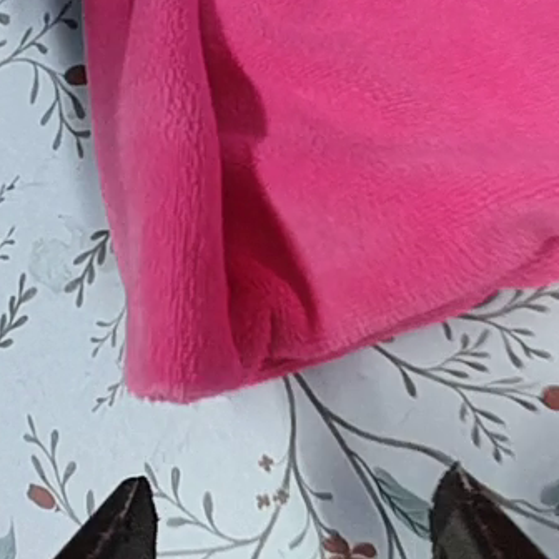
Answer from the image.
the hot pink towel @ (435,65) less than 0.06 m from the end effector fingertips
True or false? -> False.
